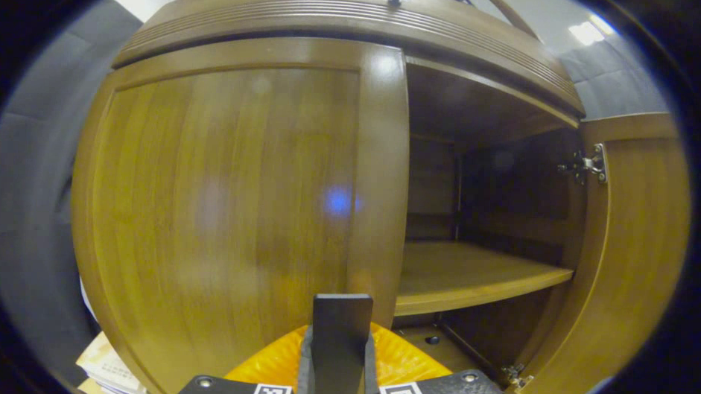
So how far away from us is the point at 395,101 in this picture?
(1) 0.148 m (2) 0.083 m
1
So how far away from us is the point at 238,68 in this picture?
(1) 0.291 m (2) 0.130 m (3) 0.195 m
2
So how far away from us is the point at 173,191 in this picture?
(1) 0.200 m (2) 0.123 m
2
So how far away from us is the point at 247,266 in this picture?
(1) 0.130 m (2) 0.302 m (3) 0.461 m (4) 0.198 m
1
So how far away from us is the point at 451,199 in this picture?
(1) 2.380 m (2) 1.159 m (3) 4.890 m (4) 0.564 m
4
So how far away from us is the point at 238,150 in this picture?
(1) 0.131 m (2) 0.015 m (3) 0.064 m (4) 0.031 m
1
